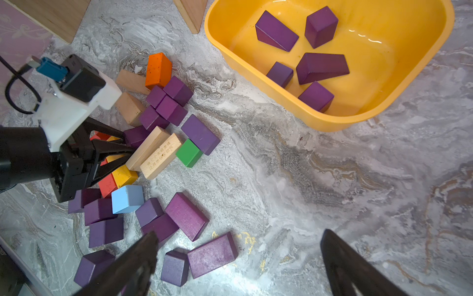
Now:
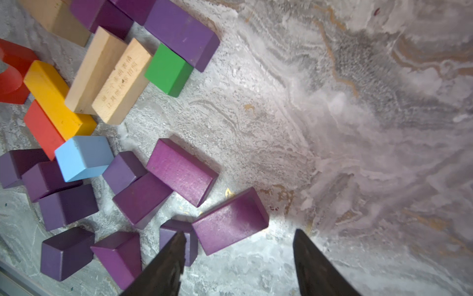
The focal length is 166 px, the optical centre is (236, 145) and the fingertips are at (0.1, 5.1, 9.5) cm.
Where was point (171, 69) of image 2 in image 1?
[191, 152]
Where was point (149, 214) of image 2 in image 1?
[159, 244]
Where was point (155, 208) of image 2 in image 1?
[164, 240]
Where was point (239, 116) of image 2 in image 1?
[226, 184]
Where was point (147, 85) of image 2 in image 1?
[175, 157]
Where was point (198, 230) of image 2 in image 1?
[190, 258]
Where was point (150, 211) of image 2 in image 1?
[160, 241]
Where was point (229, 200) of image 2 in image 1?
[213, 239]
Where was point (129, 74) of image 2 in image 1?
[167, 151]
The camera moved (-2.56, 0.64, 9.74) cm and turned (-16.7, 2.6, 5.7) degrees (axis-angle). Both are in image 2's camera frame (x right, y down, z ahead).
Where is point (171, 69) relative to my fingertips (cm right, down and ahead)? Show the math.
In image 1: (191, 152)
Lens distortion: small, but non-square pixels can throw off triangulation
Depth by eye ≈ 13.8 cm
Right of the camera ≈ -5.4 cm
Down from the camera ≈ -5.8 cm
From the fingertips = (right, down, depth) − fingertips = (-5.4, -5.8, 13.8) − (0.1, 5.1, 9.5) = (-5.5, -10.9, 4.3) cm
Between the fingers? no
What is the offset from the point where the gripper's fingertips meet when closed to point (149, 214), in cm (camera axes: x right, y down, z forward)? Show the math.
In image 1: (159, 244)
Lens distortion: small, but non-square pixels can throw off triangulation
Depth by eye ≈ 14.9 cm
Right of the camera ≈ -7.8 cm
Down from the camera ≈ 5.8 cm
From the fingertips = (right, down, depth) − fingertips = (-7.8, 5.8, 14.9) − (0.1, 5.1, 9.5) = (-7.9, 0.7, 5.4) cm
Between the fingers? no
